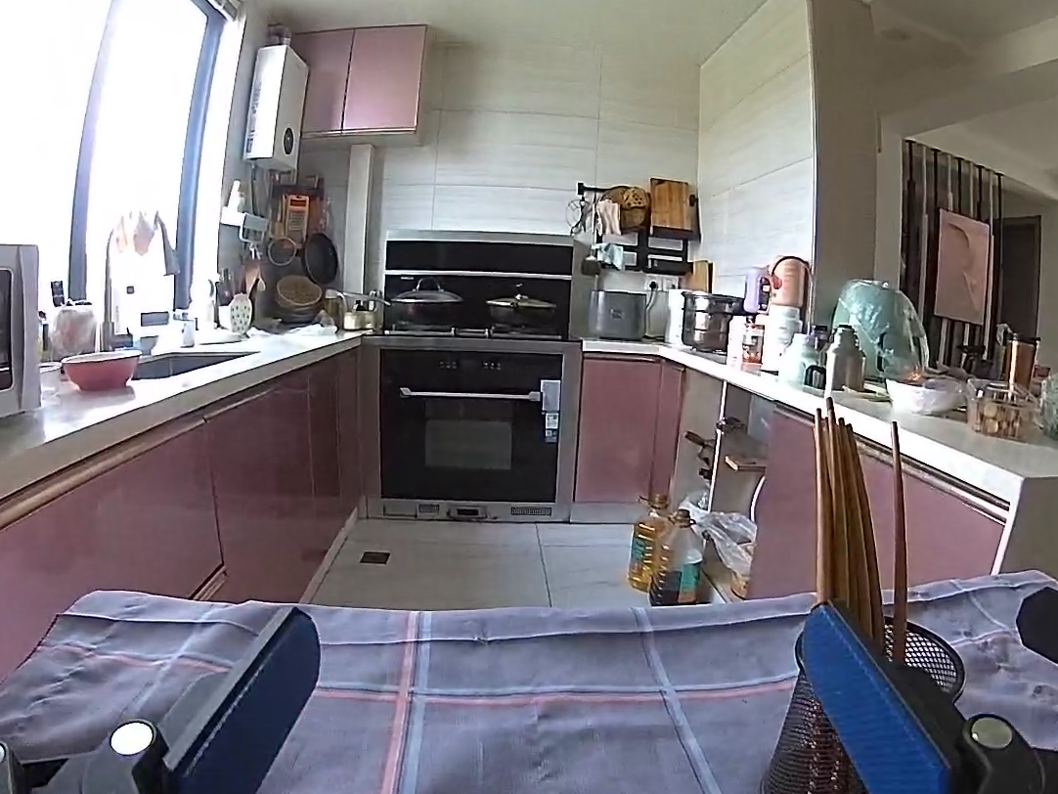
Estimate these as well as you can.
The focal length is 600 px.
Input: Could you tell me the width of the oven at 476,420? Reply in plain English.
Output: The width across the oven at 476,420 works out to 0.82 m.
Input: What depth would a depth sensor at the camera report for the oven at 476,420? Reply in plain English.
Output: The scene depth at the oven at 476,420 is 2.50 m.
